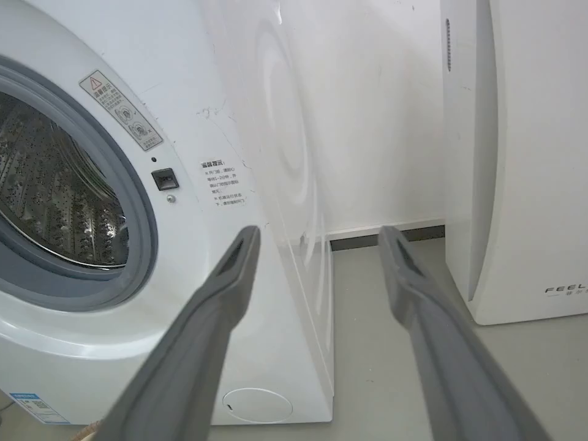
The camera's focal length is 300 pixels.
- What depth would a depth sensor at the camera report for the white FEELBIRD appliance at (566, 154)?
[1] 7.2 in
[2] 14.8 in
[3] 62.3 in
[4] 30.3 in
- [2]
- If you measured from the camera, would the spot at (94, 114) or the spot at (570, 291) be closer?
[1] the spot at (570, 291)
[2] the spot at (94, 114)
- [2]
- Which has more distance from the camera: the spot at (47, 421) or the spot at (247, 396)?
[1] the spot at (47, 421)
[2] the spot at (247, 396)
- [1]
